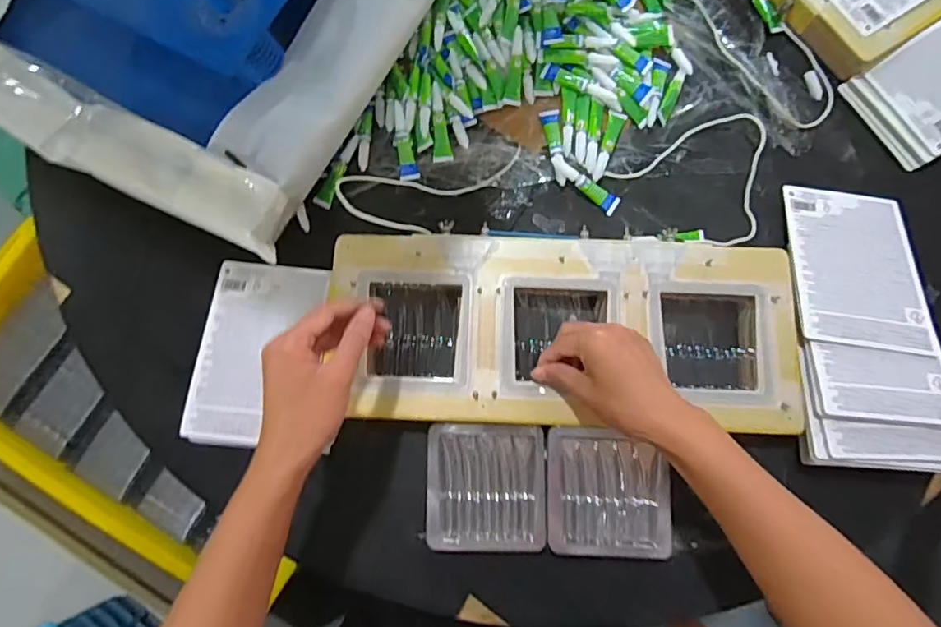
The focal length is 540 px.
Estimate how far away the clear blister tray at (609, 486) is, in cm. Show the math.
Edges: (607, 430), (607, 558)
Real size ≈ 11.1 cm
Apparent size = 558 − 430 = 128 px
Distance = focal length × real size ÷ apparent size = 540 × 11.1 ÷ 128 = 46.8 cm
